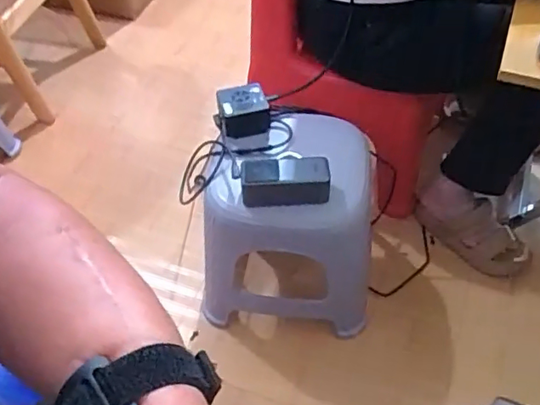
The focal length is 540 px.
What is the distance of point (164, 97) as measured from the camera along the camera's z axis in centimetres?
167.3

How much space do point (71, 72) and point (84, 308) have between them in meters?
1.677

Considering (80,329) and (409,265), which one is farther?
(409,265)

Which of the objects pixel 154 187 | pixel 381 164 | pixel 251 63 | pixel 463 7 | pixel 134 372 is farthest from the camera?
pixel 251 63

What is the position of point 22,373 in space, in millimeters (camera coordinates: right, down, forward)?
(-128, 89, 281)

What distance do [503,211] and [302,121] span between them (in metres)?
0.467

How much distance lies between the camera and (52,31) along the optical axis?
1.897 meters

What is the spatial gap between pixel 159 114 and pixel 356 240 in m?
0.844

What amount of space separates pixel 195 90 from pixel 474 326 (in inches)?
40.63

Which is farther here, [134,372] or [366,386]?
[366,386]

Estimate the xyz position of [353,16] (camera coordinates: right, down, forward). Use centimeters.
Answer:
(16.3, -36.1, 106.8)

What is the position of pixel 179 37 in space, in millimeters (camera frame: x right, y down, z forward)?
(-314, -577, 1936)

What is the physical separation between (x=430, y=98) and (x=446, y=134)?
0.187 m

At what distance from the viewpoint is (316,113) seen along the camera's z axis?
3.317ft

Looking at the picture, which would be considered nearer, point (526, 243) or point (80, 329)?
point (80, 329)

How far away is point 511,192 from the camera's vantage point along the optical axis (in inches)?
43.05

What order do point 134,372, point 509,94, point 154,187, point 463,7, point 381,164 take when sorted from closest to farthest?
point 134,372 → point 463,7 → point 509,94 → point 381,164 → point 154,187

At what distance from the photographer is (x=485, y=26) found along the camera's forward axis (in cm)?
96.4

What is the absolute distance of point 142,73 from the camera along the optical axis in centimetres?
177.1

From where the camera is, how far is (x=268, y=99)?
979 mm

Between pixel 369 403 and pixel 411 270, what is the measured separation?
0.956 ft

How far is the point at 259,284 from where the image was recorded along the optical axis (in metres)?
1.133

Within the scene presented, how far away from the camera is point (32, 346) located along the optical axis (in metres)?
0.259
